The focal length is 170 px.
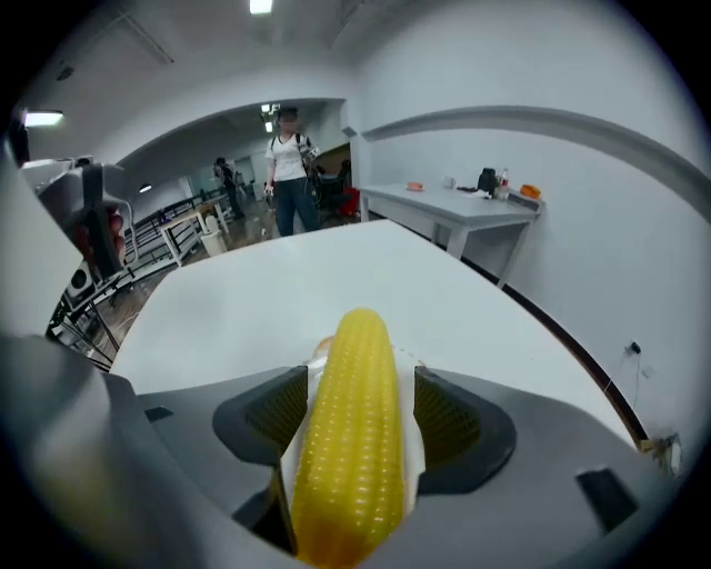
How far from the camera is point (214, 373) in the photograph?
0.462 ft

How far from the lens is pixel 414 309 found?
0.676 feet

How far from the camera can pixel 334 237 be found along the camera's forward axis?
1.282 ft

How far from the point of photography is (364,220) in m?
1.35

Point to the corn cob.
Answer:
(353, 445)

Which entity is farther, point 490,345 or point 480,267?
point 480,267

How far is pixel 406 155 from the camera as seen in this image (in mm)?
1804

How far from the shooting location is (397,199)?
0.84 m

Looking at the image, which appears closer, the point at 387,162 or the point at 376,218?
the point at 387,162

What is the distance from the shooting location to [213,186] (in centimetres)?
337.2

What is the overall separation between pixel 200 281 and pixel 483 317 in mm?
516

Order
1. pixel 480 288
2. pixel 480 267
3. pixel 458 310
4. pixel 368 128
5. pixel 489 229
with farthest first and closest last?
1. pixel 368 128
2. pixel 480 267
3. pixel 489 229
4. pixel 480 288
5. pixel 458 310

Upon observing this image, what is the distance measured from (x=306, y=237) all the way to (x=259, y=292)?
0.667 feet

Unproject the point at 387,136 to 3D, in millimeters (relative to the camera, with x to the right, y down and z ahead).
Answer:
(428, -2098, 1919)

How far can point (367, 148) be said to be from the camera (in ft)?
7.86

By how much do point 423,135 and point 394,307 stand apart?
2.19m

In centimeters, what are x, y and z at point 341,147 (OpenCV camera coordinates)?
(-35.3, -311.0, 320.8)

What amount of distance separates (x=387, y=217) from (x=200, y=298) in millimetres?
2703
